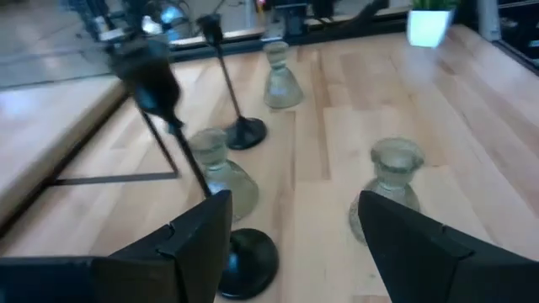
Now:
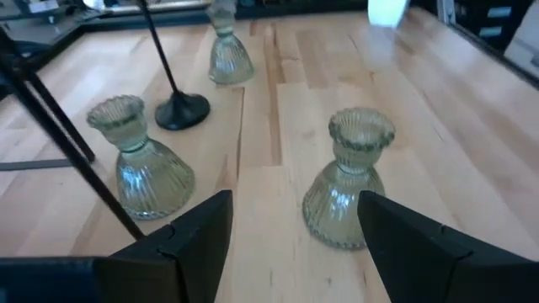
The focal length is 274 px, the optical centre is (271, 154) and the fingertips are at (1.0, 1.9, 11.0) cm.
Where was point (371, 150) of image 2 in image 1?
[404, 172]
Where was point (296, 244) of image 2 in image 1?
[344, 246]
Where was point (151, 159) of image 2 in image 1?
[228, 176]
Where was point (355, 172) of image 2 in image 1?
[393, 189]
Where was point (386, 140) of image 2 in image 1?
[416, 165]
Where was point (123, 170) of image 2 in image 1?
[209, 184]
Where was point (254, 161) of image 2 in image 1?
[307, 176]
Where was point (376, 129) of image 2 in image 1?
[409, 155]
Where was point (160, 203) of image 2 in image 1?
[235, 209]
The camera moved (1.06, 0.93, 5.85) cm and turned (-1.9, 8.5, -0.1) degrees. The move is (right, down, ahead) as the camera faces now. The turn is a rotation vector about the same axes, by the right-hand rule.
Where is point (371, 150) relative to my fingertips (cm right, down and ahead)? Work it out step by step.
Same point in image 1: (404, 172)
Lens distortion: small
Without the rotation = (404, 172) rotated by (1.9, -8.5, 0.1) degrees = (357, 162)
Parallax in x = 357 - 371 = -14 px
Pixels from centre = 357 - 271 = 86 px
Depth = (focal length * move right - pixels from centre * move ahead) / parallax = (274 * 1.06 - 86 * 5.85) / (-14) = (290.44 - 503.1) / (-14) = -212.66 / (-14) = 15.2 cm
Right of the camera = (x - centre x) * depth / focal length = (371 - 271) * 15.2 / 274 = 5.5 cm
Down from the camera = (y - centre y) * depth / focal length = (150 - 154) * 15.2 / 274 = -0.2 cm
From the fingertips = (right, down, depth) - fingertips = (5.5, -0.2, 15.2) - (1.0, 1.9, 11.0) = (4.5, -2.1, 4.2) cm
Would the fingertips close on that exact spot? no
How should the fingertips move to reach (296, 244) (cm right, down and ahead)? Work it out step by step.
Same point in image 1: (344, 246)
Lens distortion: small
Without the rotation = (344, 246) rotated by (1.9, -8.5, 0.1) degrees = (301, 234)
Parallax in y = 234 - 244 = -10 px
Pixels from centre = 234 - 154 = 80 px
Depth = (focal length * move down - pixels from centre * move ahead) / parallax = (274 * 0.93 - 80 * 5.85) / (-10) = (254.82 - 468) / (-10) = -213.18 / (-10) = 21.3 cm
Right of the camera = (x - centre x) * depth / focal length = (296 - 271) * 21.3 / 274 = 1.9 cm
Down from the camera = (y - centre y) * depth / focal length = (244 - 154) * 21.3 / 274 = 7.0 cm
From the fingertips = (right, down, depth) - fingertips = (1.9, 7.0, 21.3) - (1.0, 1.9, 11.0) = (0.9, 5.1, 10.3) cm
Would the fingertips close on that exact spot? no
